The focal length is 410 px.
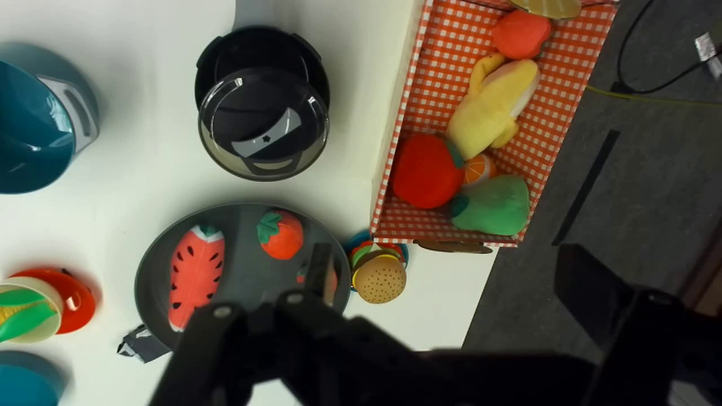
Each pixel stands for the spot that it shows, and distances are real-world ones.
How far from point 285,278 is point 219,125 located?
25.4cm

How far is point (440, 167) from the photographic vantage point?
1.427 feet

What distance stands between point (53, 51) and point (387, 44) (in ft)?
1.02

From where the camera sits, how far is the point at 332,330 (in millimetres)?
95

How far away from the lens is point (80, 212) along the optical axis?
1.472 feet

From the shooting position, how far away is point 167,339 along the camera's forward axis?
528mm

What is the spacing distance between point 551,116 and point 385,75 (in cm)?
18.1

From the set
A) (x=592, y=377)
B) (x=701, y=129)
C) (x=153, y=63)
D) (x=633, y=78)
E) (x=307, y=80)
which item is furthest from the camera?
(x=701, y=129)

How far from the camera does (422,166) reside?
0.43 metres

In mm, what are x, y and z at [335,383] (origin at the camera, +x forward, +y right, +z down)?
(97, -6, 42)

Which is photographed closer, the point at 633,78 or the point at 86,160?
the point at 86,160

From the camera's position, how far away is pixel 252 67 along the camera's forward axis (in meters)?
0.33

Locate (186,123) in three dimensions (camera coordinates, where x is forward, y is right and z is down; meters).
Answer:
(0.427, -0.182, -0.083)

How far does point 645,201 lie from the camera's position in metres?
1.80

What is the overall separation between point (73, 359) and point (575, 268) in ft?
2.05

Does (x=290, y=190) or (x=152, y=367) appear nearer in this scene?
(x=290, y=190)

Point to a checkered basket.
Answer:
[389, 152]

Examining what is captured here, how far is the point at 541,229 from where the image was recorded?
1757mm
